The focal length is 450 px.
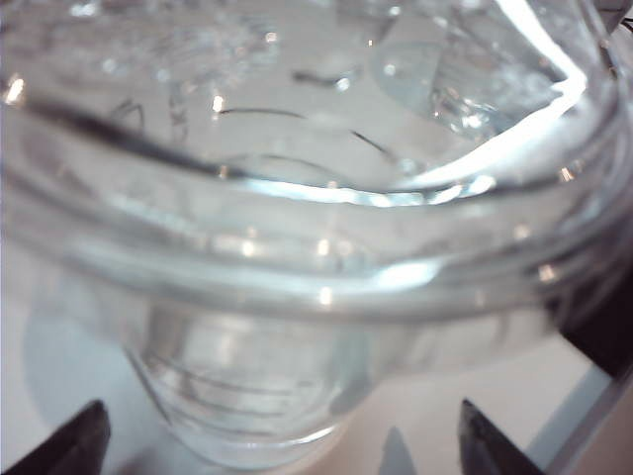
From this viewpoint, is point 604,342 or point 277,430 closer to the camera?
point 277,430

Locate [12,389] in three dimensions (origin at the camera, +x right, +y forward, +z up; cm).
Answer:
(-8.6, 12.4, -4.2)

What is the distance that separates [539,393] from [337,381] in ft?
0.227

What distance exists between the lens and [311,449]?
0.421 feet

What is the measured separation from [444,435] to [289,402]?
0.159ft

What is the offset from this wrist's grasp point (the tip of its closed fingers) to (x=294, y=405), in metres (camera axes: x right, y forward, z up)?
(0.000, 0.040, -0.012)

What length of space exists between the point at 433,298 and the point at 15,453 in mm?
139

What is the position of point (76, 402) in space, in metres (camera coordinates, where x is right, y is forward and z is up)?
(-0.069, 0.125, -0.045)

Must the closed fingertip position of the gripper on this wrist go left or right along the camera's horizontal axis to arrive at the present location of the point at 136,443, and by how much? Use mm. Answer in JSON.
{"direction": "left", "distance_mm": 41}

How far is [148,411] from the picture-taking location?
127 millimetres

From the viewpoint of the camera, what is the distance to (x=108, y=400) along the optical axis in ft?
0.416

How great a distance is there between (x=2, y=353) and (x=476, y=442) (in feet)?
0.426

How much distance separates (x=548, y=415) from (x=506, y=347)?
0.082 feet

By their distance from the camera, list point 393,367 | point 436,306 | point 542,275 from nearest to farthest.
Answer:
point 393,367 → point 436,306 → point 542,275

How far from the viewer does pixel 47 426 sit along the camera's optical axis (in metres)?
0.120

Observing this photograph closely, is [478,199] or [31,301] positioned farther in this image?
[478,199]

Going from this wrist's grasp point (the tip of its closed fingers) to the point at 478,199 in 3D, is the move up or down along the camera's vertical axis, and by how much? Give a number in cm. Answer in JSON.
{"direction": "up", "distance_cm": 5.8}

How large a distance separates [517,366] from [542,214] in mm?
97

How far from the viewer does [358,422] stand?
0.136 metres

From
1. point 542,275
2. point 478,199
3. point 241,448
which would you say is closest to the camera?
point 241,448

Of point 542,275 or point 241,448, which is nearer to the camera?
point 241,448

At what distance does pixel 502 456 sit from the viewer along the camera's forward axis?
3.14 inches

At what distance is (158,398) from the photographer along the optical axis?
130 millimetres

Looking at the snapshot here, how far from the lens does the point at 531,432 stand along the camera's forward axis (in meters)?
0.142

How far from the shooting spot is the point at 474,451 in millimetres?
89

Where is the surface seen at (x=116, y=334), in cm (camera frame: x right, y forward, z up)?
(-6.5, 14.0, -3.0)

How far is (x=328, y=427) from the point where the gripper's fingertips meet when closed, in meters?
0.044
